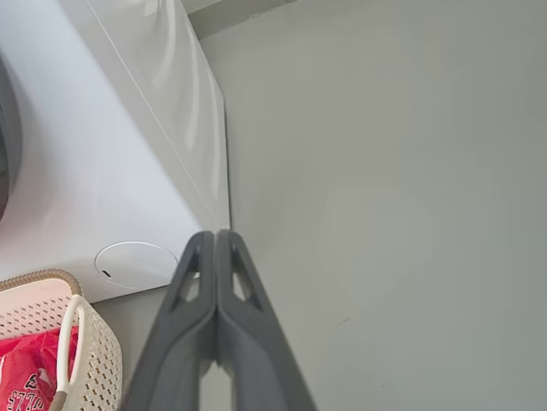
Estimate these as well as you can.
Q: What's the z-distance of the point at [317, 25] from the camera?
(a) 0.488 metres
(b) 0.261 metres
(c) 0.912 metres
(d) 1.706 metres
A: c
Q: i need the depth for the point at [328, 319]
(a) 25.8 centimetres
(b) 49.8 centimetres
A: b
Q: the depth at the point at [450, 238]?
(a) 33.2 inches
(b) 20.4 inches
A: b
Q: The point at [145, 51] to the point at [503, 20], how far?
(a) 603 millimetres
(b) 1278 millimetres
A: a
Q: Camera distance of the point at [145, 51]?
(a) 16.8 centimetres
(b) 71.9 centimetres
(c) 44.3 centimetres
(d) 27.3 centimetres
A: c
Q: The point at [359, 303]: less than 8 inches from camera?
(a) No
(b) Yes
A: a
